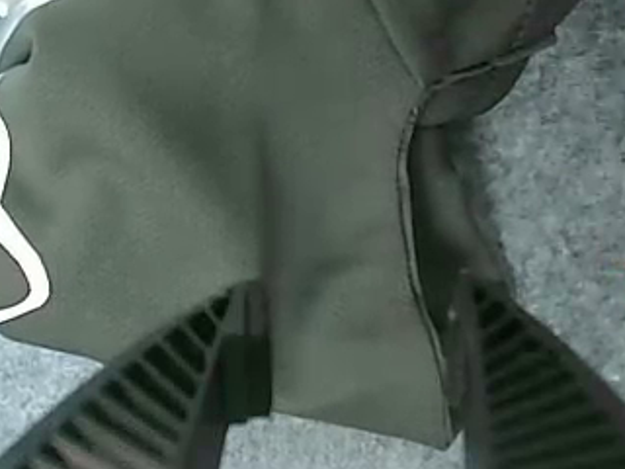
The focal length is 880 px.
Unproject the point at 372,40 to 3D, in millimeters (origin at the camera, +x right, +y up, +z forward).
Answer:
(13, 43, 191)

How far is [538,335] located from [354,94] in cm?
9.3

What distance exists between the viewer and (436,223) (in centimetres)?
22.1

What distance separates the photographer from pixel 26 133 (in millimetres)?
180

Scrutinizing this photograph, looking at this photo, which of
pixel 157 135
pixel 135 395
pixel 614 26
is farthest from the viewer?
pixel 614 26

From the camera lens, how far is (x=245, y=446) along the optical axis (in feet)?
0.89

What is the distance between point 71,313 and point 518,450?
11.9 cm

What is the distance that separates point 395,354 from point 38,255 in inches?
3.15

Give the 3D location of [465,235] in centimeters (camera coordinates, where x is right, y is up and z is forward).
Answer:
(4.0, 0.0, 22.8)

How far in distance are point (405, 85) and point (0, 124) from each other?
3.44 inches

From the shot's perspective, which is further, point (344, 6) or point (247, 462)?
point (247, 462)

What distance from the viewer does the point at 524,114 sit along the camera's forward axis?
0.794 ft

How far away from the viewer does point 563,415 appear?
0.327 feet

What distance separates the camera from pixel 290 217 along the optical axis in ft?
0.64

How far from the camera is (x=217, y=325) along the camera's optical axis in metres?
0.12

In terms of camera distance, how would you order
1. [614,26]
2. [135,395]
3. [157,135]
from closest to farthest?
1. [135,395]
2. [157,135]
3. [614,26]

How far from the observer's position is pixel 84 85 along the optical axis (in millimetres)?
171

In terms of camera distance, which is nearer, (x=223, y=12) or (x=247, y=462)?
(x=223, y=12)

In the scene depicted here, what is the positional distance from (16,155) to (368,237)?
0.256 ft

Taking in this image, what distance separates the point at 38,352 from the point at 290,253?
10.9 centimetres

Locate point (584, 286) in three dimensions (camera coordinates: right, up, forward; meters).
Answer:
(0.077, -0.015, 0.252)

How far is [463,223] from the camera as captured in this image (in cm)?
22.6

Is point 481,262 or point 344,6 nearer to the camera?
point 344,6
